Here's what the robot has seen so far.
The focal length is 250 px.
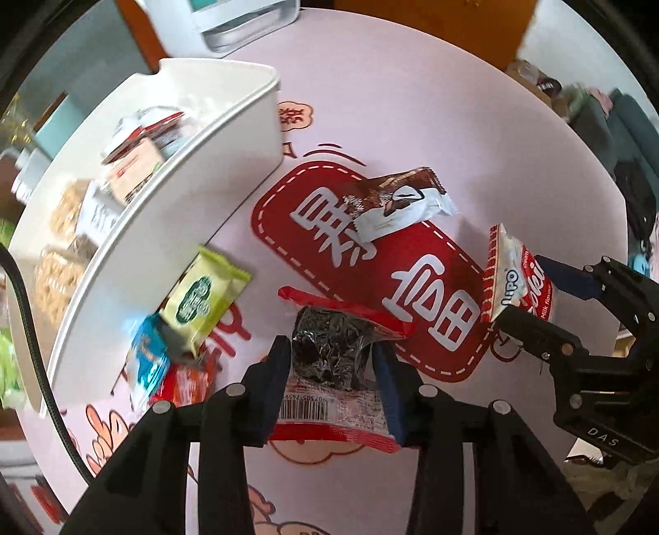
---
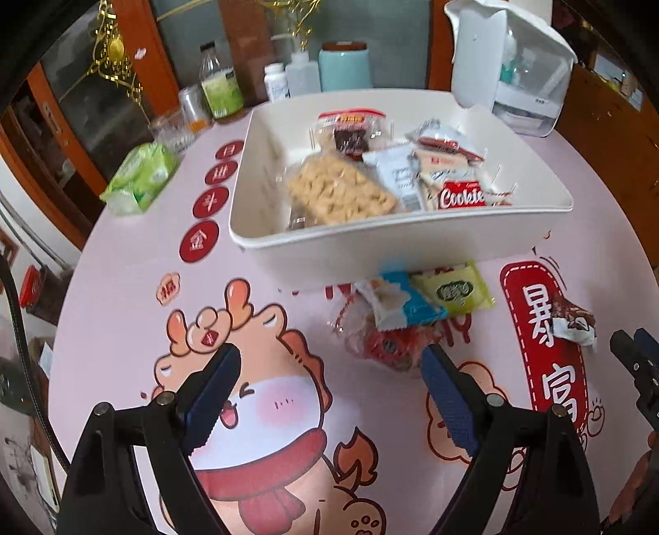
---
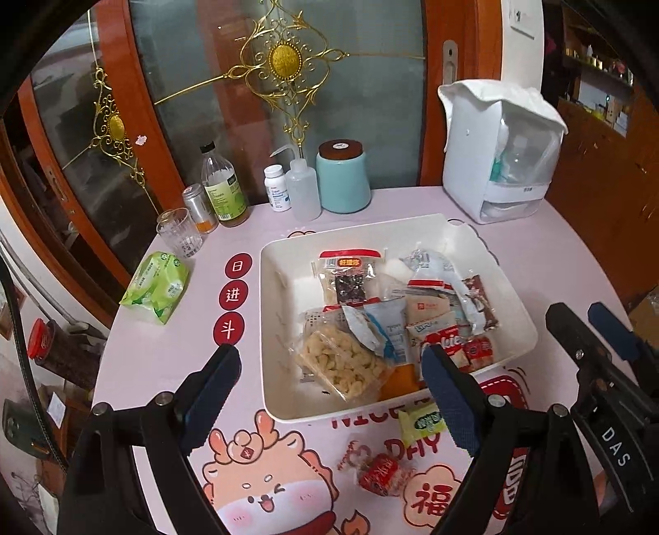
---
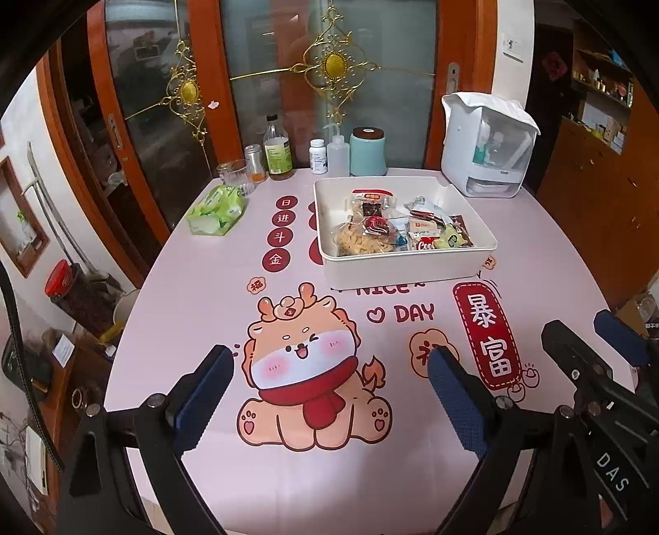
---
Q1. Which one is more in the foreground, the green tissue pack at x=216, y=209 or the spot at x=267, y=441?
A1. the spot at x=267, y=441

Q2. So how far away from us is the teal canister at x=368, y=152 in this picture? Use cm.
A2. 59.5 cm

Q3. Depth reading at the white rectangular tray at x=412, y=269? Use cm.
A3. 38.3 cm

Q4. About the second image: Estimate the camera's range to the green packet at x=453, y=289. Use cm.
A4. 19.2 cm

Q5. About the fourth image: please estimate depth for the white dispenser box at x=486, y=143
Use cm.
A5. 50.0 cm

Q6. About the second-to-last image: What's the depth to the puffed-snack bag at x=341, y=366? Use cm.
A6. 24.7 cm

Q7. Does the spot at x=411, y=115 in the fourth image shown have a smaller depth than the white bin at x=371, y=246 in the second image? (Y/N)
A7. N

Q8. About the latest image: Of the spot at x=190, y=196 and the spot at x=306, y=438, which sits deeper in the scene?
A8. the spot at x=190, y=196

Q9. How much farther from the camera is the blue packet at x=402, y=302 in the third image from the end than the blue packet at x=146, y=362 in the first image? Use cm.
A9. 4.8 cm

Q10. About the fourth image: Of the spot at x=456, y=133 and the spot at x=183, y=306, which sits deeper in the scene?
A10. the spot at x=456, y=133

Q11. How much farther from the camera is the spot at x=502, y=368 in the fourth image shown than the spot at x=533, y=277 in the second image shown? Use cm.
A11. 10.1 cm

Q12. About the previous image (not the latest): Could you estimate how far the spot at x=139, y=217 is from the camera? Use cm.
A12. 59.7 cm

